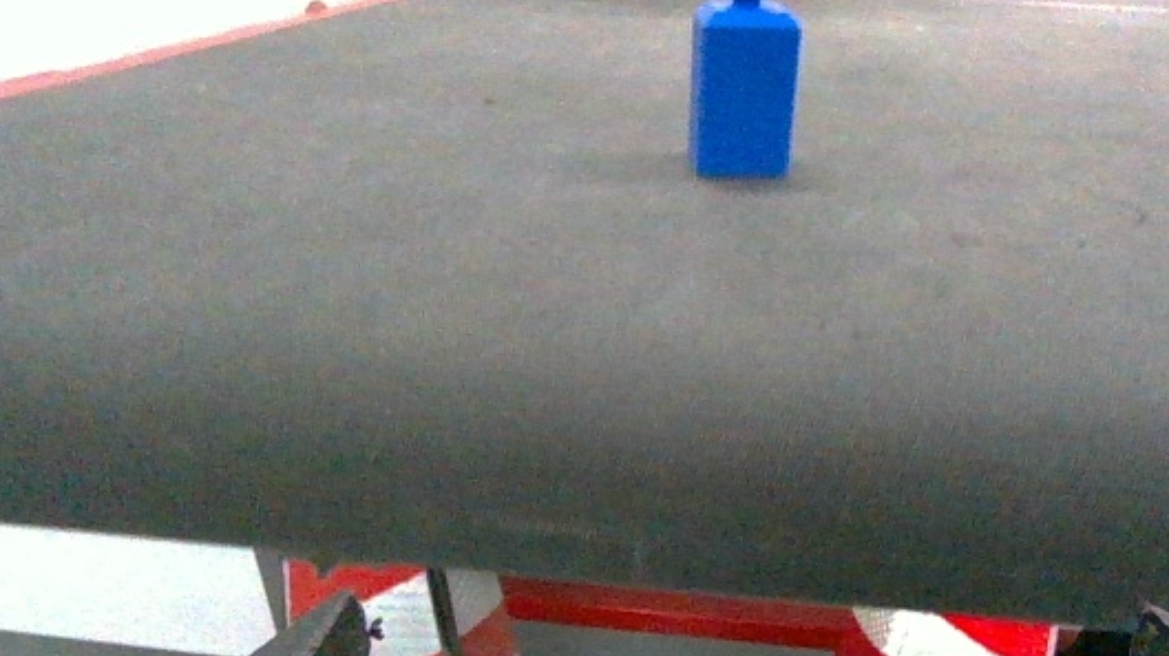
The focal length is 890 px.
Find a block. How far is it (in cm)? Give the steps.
Location: (743, 32)
Opposite edges: (692, 72), (795, 76)
Size in the image = sqrt((795 - 692)**2 + (76 - 72)**2) = 103 px
Physical size ~ 4.9 cm
Depth = focal length * physical size / size in the image = 890 * 4.9 / 103 = 42.3 cm
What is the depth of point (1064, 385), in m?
0.271
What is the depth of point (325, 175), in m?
0.426
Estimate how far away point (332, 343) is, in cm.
29.1
